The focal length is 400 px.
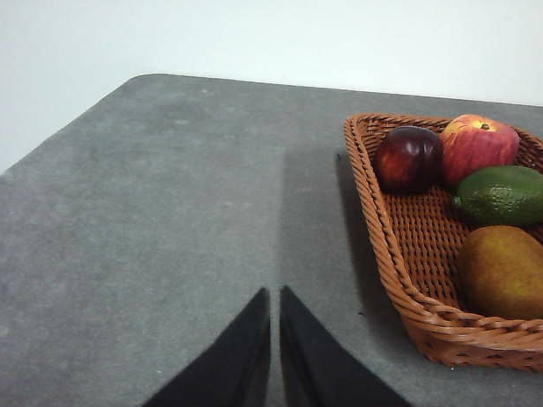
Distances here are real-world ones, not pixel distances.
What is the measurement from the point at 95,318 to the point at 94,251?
2.60 inches

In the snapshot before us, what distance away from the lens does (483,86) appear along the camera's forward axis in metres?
0.687

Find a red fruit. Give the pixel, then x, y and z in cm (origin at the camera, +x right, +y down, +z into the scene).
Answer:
[479, 148], at (18.3, -4.9, 35.0)

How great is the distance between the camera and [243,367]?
0.079m

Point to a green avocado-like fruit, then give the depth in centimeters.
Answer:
[504, 194], 31.3 centimeters

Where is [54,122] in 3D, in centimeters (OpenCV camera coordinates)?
(-40.9, -15.4, 76.0)

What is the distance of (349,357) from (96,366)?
0.185 meters

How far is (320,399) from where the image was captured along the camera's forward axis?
6.9 centimetres

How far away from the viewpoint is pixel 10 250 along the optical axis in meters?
0.292

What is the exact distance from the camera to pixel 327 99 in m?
0.651

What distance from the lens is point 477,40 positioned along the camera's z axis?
0.647m

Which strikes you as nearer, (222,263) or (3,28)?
(222,263)

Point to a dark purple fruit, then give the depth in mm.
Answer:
(409,158), 353 mm

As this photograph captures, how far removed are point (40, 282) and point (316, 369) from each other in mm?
252

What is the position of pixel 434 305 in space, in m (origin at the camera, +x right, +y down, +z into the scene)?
(0.079, 0.050, 0.193)

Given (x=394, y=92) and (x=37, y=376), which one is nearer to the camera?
(x=37, y=376)

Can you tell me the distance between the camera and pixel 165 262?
29.4cm

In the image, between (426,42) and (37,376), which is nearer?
(37,376)

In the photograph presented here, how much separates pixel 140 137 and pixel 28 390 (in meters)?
0.321

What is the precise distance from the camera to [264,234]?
0.332 m
